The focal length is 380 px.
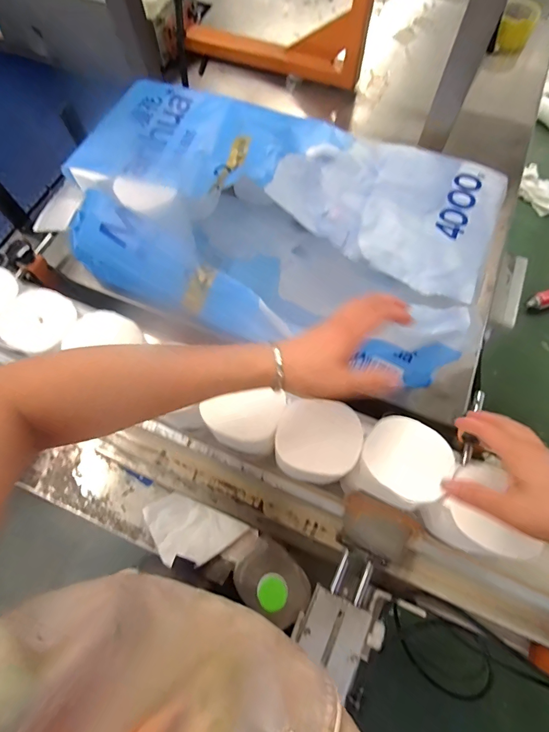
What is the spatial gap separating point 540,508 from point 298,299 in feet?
1.427

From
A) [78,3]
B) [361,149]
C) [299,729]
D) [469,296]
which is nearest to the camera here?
[299,729]

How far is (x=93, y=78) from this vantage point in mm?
887

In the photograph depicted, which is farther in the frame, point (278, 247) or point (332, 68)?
point (332, 68)

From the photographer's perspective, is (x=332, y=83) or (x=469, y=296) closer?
(x=469, y=296)

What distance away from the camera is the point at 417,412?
1.845 feet

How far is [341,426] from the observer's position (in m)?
0.406

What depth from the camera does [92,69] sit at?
87.1 cm

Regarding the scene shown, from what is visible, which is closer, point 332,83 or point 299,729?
point 299,729

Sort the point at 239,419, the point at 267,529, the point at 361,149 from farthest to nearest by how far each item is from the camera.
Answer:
the point at 361,149
the point at 267,529
the point at 239,419

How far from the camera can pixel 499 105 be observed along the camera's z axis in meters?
0.716

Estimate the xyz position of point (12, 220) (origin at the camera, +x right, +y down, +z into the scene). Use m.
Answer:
(-0.454, -0.252, 0.649)

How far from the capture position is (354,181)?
0.545 metres

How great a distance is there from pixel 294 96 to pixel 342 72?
0.106m

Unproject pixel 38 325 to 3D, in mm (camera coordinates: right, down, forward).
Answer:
(-286, -50, 455)

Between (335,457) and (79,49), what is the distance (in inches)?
40.57

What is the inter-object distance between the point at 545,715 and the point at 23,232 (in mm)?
1779

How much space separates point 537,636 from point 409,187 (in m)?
0.583

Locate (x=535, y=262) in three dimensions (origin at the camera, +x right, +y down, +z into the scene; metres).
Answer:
(1.090, -0.433, 1.568)

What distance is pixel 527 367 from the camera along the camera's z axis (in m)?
1.456

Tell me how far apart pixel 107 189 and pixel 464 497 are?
1.922 feet

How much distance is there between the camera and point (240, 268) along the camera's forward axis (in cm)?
63.0

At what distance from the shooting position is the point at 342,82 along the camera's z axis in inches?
31.03
